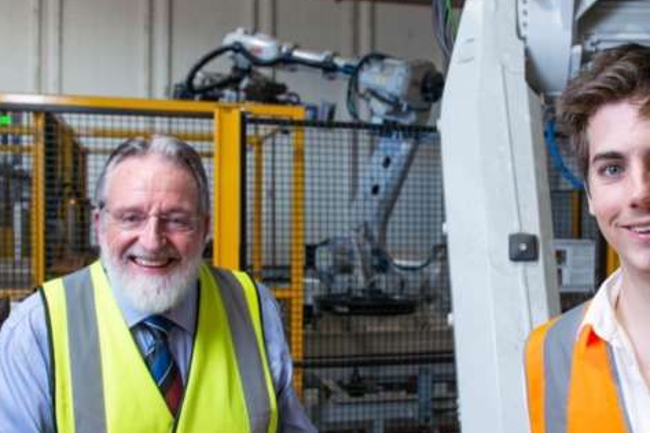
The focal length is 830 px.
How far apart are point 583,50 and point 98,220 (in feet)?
4.27

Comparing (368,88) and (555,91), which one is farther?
(368,88)

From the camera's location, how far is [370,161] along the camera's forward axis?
416 cm

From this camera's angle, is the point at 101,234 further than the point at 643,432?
Yes

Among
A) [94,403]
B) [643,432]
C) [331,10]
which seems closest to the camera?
[643,432]

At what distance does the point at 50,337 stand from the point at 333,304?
8.86 ft

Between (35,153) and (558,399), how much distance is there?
3498 mm

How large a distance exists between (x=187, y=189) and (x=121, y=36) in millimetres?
7027

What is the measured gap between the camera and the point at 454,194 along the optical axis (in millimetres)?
2216

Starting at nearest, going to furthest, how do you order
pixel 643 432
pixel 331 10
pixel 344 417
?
pixel 643 432, pixel 344 417, pixel 331 10

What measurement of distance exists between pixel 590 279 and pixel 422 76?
1.90 m

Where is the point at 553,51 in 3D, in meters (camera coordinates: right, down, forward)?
(0.60, -0.43, 2.16)

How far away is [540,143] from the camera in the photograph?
6.98ft

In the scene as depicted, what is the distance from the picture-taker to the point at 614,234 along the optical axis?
1173 millimetres

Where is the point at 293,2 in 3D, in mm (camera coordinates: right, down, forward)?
(-286, -2109, 8496)

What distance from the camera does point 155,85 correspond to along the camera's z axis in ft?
27.4

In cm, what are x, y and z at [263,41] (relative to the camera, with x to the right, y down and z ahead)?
(-34, -100, 499)

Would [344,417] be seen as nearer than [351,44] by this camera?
Yes

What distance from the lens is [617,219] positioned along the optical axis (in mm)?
1161

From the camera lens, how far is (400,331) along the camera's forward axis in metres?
3.96

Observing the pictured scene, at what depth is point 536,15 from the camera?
2.15 meters

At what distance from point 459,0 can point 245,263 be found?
611cm

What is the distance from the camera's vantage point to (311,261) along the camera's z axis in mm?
4540
